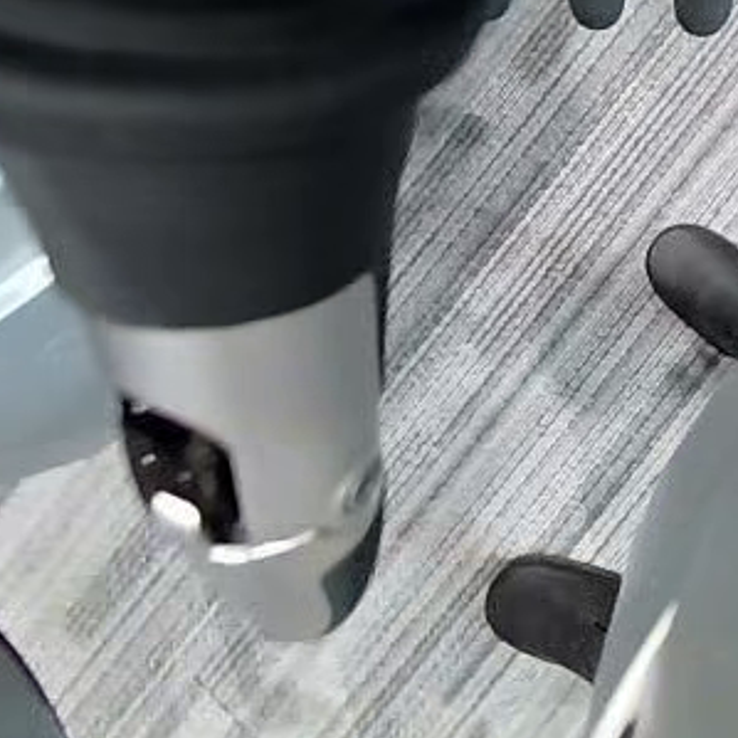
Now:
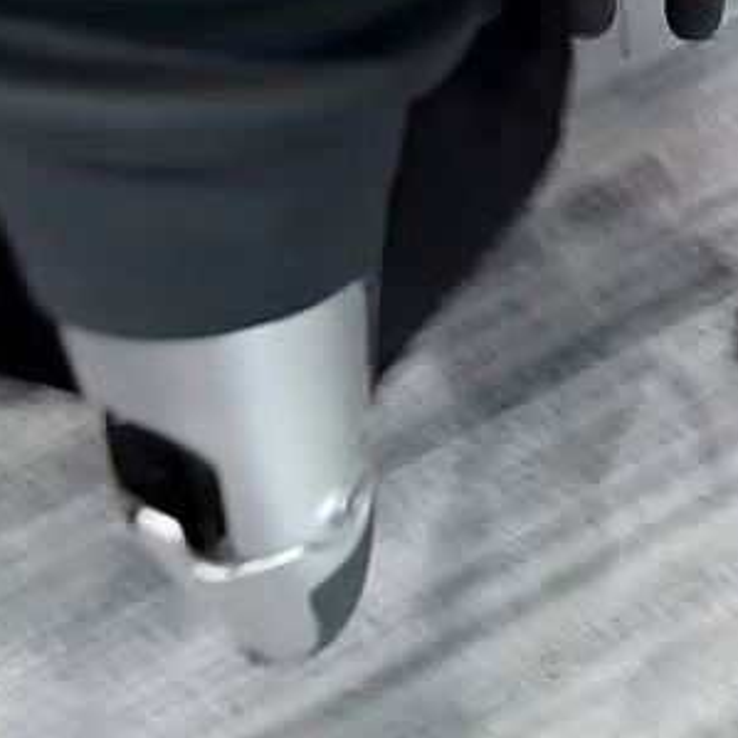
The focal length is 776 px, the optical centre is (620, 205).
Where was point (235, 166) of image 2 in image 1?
on the gripper
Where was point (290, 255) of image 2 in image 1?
on the gripper
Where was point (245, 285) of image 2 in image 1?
on the gripper
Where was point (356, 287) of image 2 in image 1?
on the gripper
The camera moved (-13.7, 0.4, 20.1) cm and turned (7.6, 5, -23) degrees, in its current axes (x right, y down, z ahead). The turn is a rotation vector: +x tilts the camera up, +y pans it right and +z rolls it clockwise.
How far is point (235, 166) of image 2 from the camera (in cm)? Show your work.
Same point in image 1: it moves with the camera, so can't triangulate
Depth: about 5.9 cm
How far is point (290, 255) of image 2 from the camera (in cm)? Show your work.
Same point in image 1: it moves with the camera, so can't triangulate
Depth: about 6.8 cm
